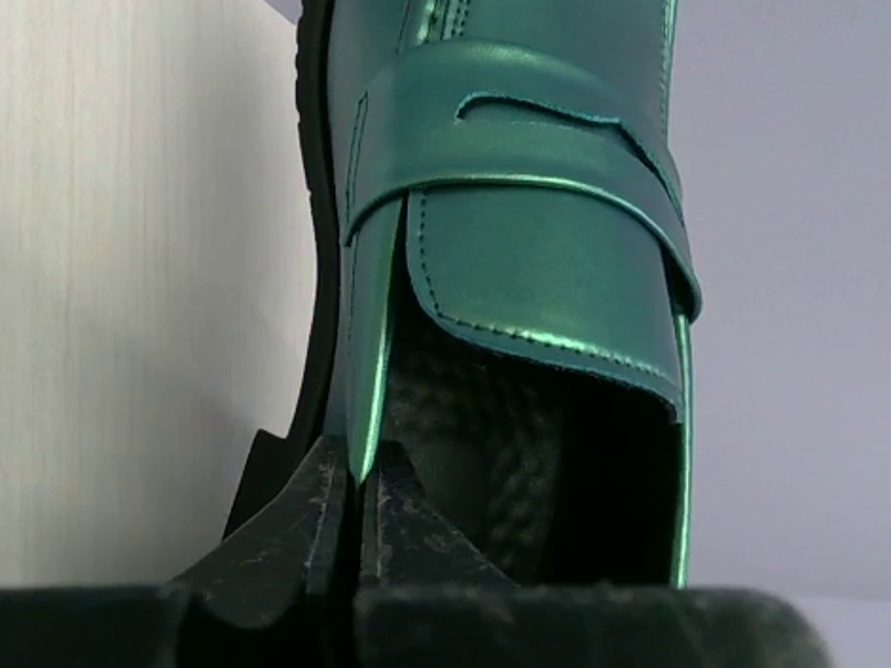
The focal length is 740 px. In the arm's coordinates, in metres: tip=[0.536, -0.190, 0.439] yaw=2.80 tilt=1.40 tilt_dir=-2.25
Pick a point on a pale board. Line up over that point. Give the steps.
Pale board: pixel (27, 249)
Where the gripper would land: (115, 480)
Offset right in the image ≈ -0.034 m
Offset up in the image ≈ 0.046 m
Image right, in the arm's axes = (cos(yaw), sin(yaw)) = (cos(2.80), sin(2.80)) = (-0.942, 0.335)
Image up, in the arm's axes = (-sin(yaw), cos(yaw)) = (-0.335, -0.942)
Move = offset right · image right + offset up · image up = -0.034 · (-0.942, 0.335) + 0.046 · (-0.335, -0.942) = (0.017, -0.055) m
Target = tip + move = (0.536, -0.190) + (0.017, -0.055) = (0.553, -0.245) m
Length of the move = √(0.017² + (-0.055)²) = 0.058 m
Lined up before the move (within 0.02 m)? 0.058 ≥ 0.02, so no
